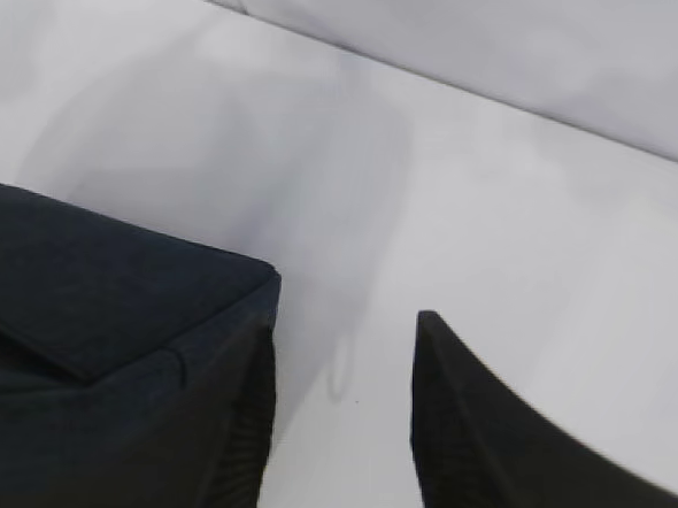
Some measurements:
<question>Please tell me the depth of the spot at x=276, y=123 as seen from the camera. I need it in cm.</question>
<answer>35.6 centimetres.</answer>
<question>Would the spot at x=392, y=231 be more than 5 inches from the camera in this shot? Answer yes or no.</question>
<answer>Yes</answer>
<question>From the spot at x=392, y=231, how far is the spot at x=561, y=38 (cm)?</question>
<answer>Straight line: 12.5 centimetres.</answer>
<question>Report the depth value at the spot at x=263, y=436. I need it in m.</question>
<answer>It's roughly 0.109 metres from the lens.</answer>
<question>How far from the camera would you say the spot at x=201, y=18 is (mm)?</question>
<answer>Roughly 405 millimetres from the viewpoint.</answer>
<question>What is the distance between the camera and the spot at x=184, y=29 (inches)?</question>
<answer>Approximately 16.0 inches.</answer>
